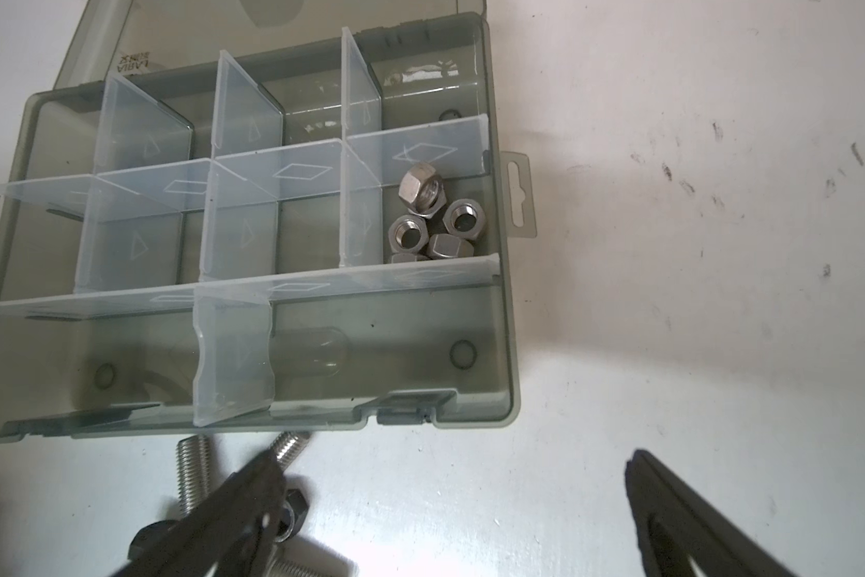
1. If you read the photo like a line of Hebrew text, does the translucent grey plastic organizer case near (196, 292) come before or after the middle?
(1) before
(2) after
(2)
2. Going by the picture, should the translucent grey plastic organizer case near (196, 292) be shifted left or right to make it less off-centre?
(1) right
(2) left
(1)
